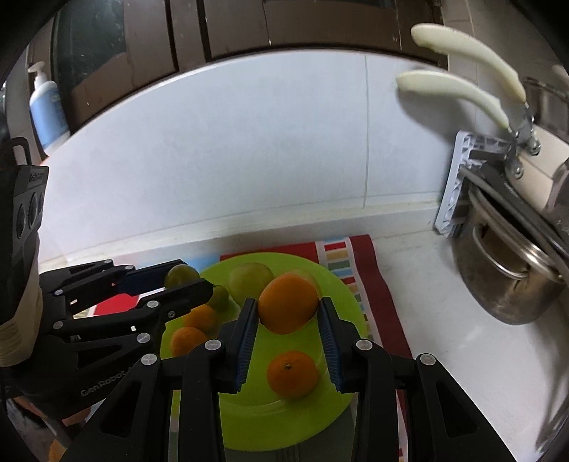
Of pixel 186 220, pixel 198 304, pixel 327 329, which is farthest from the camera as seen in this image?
pixel 186 220

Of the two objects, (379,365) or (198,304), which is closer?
(379,365)

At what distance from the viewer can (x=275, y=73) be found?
0.168 m

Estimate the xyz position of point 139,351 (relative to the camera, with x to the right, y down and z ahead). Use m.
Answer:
(-0.066, 0.048, 0.072)

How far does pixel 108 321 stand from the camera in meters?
0.078

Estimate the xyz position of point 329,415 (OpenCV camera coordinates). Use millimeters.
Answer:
(33, 134, 130)

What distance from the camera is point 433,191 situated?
10.68 inches

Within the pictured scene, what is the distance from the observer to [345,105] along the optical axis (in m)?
0.195

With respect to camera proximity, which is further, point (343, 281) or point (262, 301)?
point (343, 281)

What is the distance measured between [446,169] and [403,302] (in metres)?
0.205

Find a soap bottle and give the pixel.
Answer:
[46,107]

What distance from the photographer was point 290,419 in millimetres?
135

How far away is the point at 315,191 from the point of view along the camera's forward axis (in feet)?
0.866

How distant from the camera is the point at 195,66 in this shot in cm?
19.3

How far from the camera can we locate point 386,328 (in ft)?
0.645

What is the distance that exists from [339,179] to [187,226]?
0.209m

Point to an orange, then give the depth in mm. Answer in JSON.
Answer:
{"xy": [287, 308], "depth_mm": 109}

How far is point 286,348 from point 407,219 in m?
0.238

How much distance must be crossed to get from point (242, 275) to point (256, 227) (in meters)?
0.083
